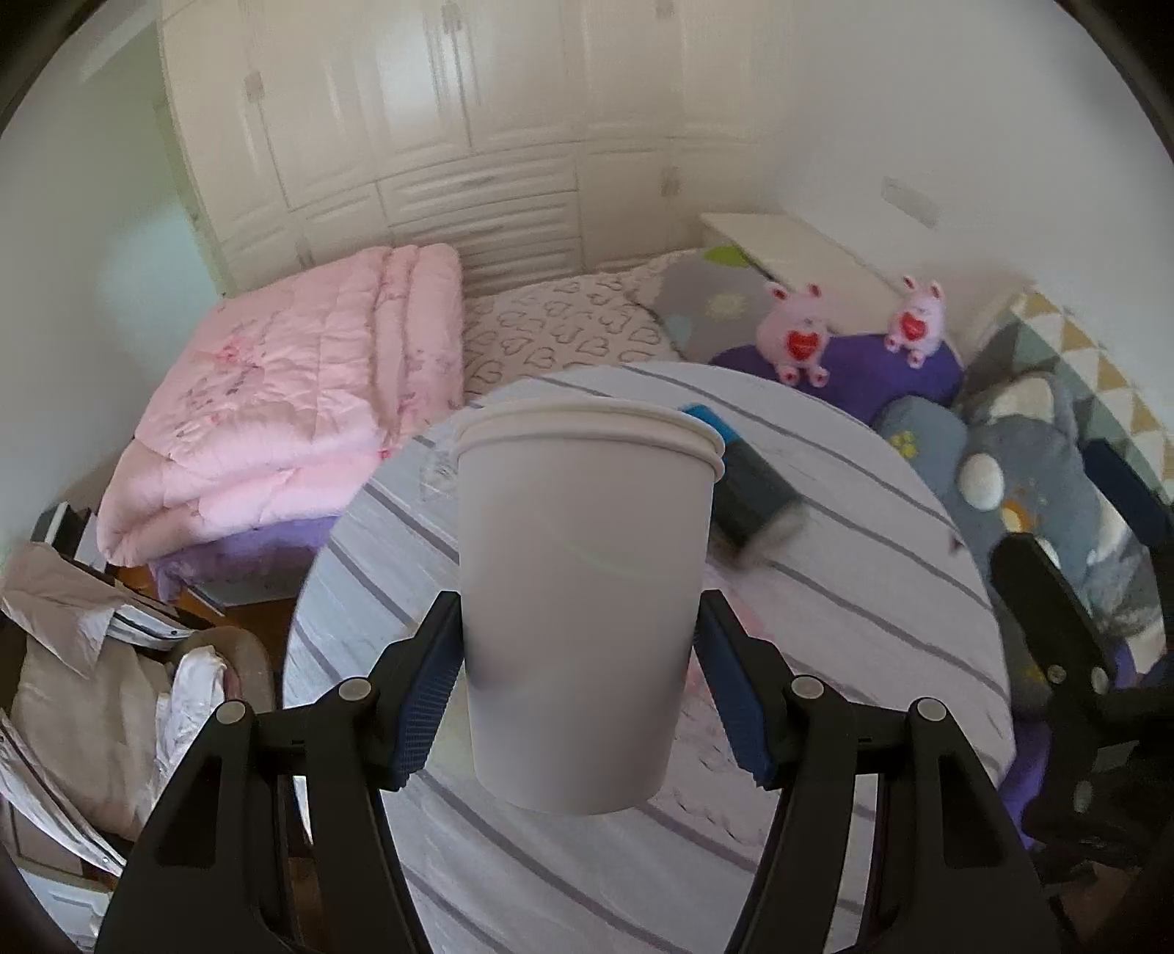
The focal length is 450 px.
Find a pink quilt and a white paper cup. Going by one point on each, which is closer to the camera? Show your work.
Pink quilt: pixel (303, 379), depth ≈ 81.1 cm
White paper cup: pixel (588, 498), depth ≈ 9.0 cm
Comparison: 9.0 < 81.1
Closer: white paper cup
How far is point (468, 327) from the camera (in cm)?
135.8
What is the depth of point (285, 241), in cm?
144.0
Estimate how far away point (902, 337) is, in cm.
67.2
